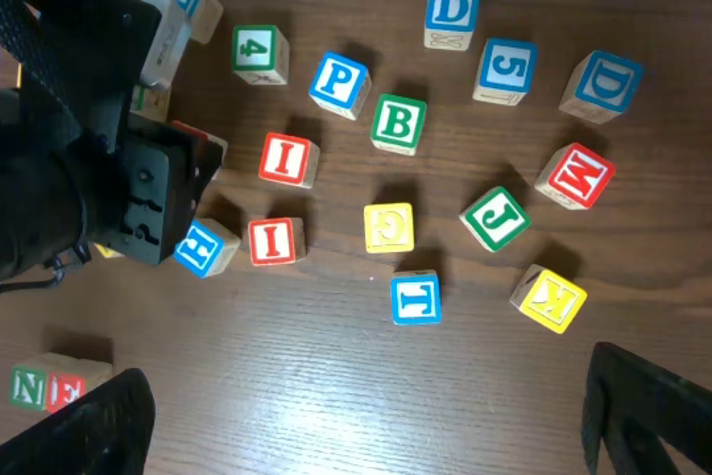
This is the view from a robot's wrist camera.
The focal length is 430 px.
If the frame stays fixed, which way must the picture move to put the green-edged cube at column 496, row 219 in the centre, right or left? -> Left
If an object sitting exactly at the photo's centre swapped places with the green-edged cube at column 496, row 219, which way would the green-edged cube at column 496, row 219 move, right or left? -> Left
